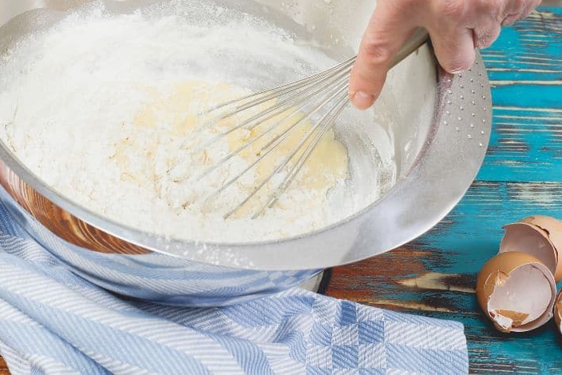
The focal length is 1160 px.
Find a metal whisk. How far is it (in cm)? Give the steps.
Location: (284, 121)
Opposite edges: (204, 198), (421, 29)
Apparent size = √((421 - 204)² + (198 - 29)²) = 275 px
Physical size ≈ 14.6 cm
Depth = focal length × physical size / apparent size = 1160 × 14.6 / 275 = 61.6 cm
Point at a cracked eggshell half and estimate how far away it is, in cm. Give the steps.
Location: (516, 292)
Opposite edges: (492, 257), (539, 326)
Apparent size = √((539 - 492)² + (326 - 257)²) = 83 px
Physical size ≈ 4.2 cm
Depth = focal length × physical size / apparent size = 1160 × 4.2 / 83 = 58.7 cm
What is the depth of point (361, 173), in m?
0.630
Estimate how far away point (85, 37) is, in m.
0.667
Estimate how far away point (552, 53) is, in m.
0.718
